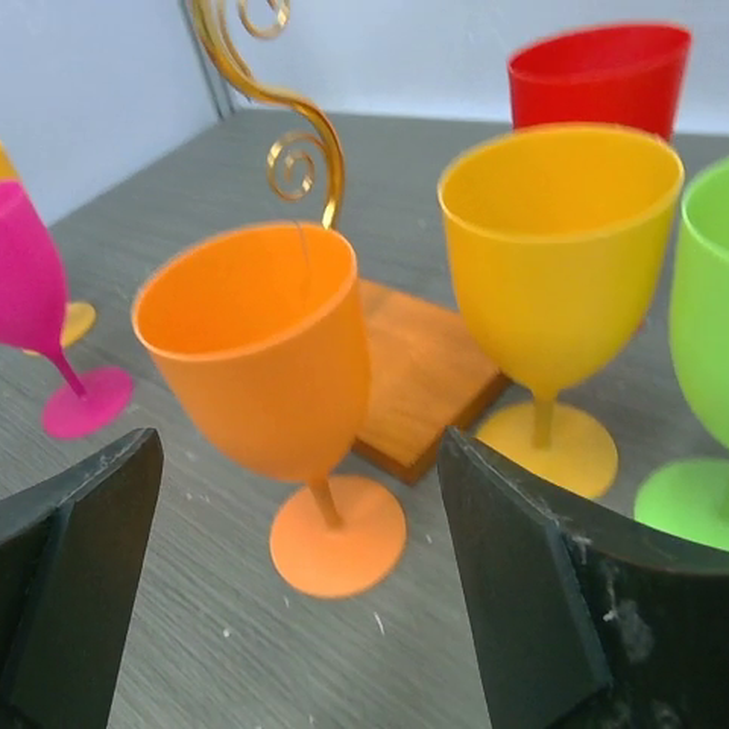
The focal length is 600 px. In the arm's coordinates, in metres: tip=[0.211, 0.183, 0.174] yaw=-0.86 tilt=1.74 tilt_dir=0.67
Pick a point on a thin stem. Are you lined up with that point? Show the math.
Thin stem: at (325, 509)
Going straight down, the gripper lands at: (396, 701)
Error right in the picture ~ -0.023 m
Error up in the picture ~ 0.084 m
Picture right, in the arm's axes = (cos(yaw), sin(yaw)) = (cos(-0.86), sin(-0.86)) = (0.652, -0.758)
Picture up, in the arm's axes = (-sin(yaw), cos(yaw)) = (0.758, 0.652)
Move = error right * picture right + error up * picture up = -0.023 * (0.652, -0.758) + 0.084 * (0.758, 0.652) = (0.049, 0.072) m
Goal = tip + move = (0.211, 0.183) + (0.049, 0.072) = (0.260, 0.255) m
Length of the move = sqrt(0.049**2 + 0.072**2) = 0.087 m
Lined up (within 0.02 m)? 0.087 >= 0.02, so no
